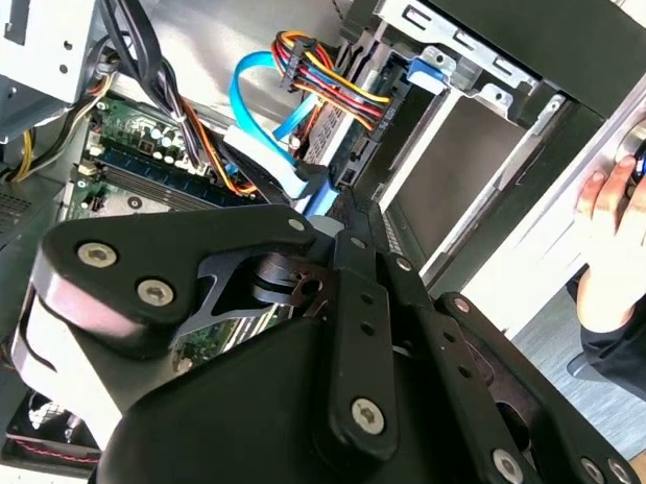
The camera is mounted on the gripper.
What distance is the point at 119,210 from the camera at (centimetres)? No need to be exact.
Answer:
37cm.
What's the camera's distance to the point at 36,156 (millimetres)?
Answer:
333mm.
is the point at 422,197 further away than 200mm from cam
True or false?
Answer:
True.
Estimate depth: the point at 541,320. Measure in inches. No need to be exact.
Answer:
68in.
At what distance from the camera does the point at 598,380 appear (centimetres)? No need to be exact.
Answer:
76cm.
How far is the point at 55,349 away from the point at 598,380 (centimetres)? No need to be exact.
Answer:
92cm.
